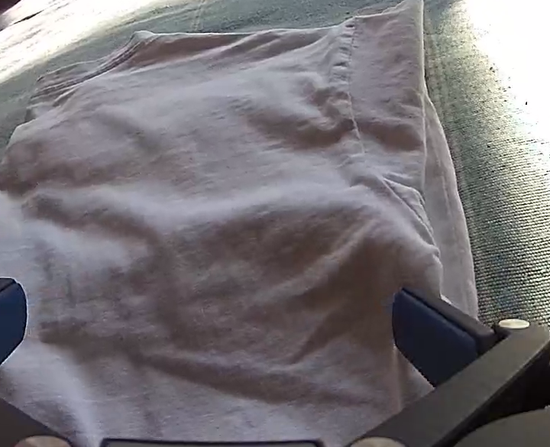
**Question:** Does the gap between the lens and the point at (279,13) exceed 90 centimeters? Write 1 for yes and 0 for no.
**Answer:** 0

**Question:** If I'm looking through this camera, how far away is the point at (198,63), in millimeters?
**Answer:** Around 338 millimeters

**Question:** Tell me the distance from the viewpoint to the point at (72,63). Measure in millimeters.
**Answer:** Around 437 millimeters

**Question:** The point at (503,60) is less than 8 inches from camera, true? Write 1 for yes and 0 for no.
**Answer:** 0

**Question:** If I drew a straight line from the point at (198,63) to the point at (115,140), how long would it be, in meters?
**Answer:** Around 0.074 meters

